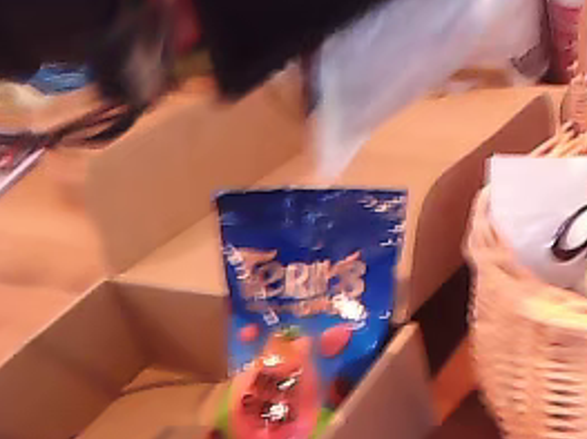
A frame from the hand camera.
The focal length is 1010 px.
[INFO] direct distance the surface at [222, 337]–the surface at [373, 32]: 30.1 cm.
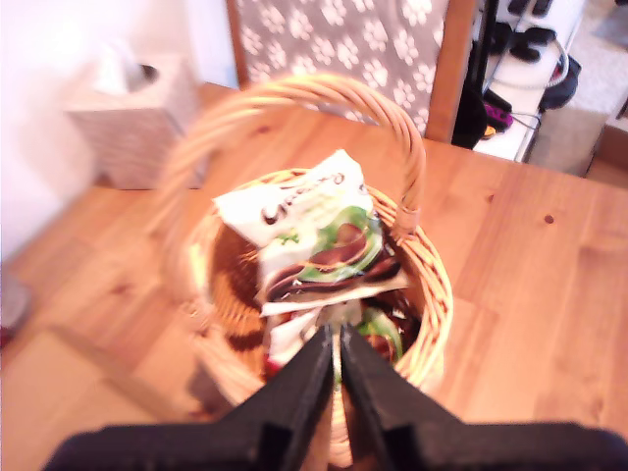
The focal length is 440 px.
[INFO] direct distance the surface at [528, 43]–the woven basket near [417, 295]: 107.2 cm.
